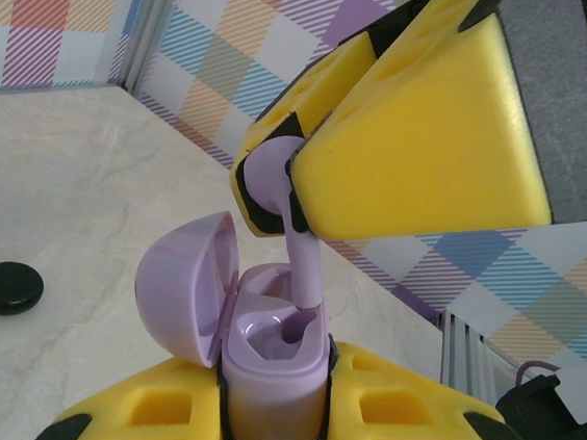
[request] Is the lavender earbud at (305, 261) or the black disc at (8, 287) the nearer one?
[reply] The lavender earbud.
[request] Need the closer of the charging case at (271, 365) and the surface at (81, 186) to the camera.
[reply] The charging case at (271, 365).
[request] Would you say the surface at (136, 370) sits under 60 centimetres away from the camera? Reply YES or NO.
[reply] YES.
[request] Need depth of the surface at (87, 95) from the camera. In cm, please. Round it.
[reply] 65 centimetres.
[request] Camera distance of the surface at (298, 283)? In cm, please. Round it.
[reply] 8 centimetres.
